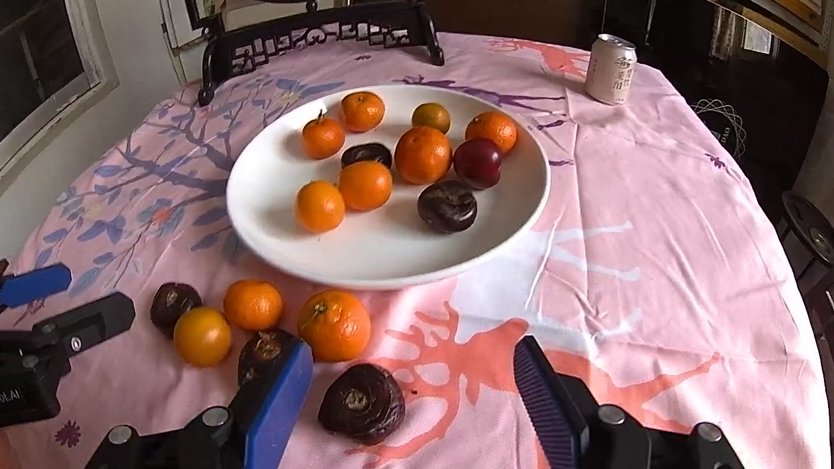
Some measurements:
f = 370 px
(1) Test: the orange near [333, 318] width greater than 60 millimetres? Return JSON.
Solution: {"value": false}
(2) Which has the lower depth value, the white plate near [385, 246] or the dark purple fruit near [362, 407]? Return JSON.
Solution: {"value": "dark purple fruit"}
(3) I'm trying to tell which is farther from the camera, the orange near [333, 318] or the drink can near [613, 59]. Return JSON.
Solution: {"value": "drink can"}
